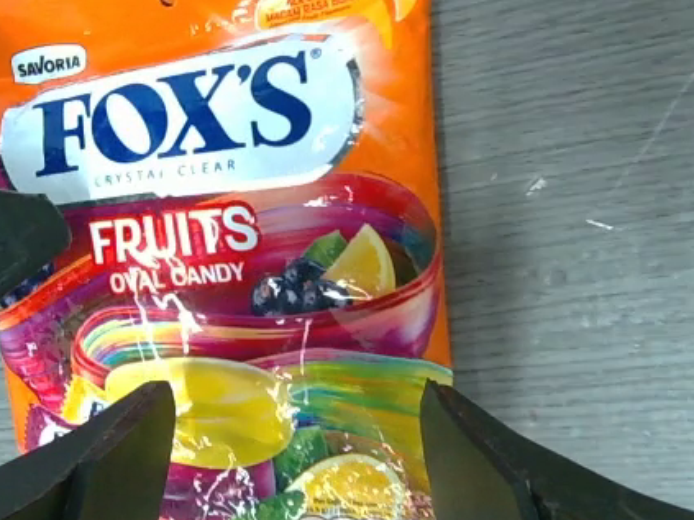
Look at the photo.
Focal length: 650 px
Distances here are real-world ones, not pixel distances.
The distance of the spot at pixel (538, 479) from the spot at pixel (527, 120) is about 97 mm.
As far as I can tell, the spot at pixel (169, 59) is 159 mm from the camera.
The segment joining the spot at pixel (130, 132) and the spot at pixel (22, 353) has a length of 71 mm.
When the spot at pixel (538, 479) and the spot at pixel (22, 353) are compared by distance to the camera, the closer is the spot at pixel (538, 479).
